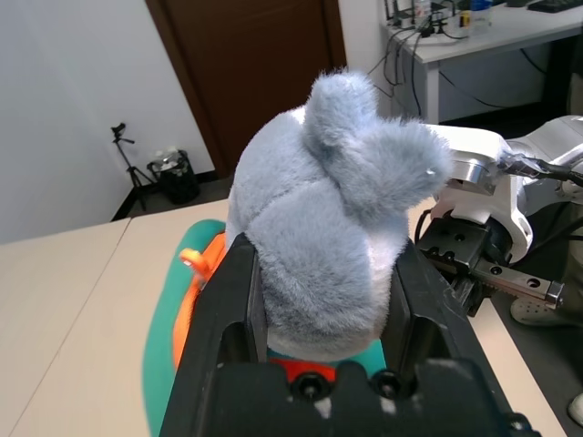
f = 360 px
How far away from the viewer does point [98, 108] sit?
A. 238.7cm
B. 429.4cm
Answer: A
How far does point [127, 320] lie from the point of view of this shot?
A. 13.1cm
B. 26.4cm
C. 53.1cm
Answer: C
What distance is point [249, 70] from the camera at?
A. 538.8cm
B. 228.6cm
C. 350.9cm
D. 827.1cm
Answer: B
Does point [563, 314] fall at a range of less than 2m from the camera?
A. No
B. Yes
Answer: B
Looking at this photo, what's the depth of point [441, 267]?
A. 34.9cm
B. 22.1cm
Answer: B
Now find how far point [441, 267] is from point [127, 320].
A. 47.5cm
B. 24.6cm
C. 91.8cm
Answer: A
